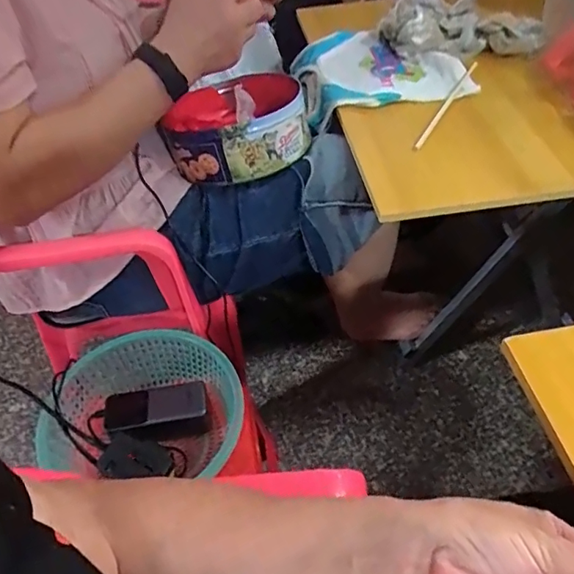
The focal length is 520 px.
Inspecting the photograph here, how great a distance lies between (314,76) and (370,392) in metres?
0.592

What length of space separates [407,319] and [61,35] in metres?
0.743

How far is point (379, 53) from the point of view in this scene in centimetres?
82.7

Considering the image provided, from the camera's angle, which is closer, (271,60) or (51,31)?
(51,31)

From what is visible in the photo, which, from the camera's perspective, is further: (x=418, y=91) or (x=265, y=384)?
(x=265, y=384)

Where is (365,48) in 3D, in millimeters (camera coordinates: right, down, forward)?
(130, -392, 853)

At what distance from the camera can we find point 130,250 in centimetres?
64.7

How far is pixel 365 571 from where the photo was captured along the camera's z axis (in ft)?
0.967

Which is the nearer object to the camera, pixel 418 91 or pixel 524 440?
pixel 418 91

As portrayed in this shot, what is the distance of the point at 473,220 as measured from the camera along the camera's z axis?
0.900 metres

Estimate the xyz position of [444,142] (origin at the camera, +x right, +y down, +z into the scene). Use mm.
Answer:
(197, -181, 647)

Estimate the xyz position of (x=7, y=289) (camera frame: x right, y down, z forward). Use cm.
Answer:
(-38.1, 0.4, 70.6)

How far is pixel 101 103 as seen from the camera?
541 millimetres

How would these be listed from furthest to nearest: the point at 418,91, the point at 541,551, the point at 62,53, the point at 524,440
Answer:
the point at 524,440
the point at 418,91
the point at 62,53
the point at 541,551

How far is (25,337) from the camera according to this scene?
1187 millimetres

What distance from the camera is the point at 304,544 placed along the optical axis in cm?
30.4

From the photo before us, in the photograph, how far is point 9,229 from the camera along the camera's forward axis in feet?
2.074

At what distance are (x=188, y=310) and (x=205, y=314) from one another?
0.028m

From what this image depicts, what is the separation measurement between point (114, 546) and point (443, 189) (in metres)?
0.484

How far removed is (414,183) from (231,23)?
28.5 centimetres

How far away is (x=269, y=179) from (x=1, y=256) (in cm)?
33.7

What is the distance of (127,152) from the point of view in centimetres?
63.6

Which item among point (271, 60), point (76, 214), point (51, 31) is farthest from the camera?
point (271, 60)
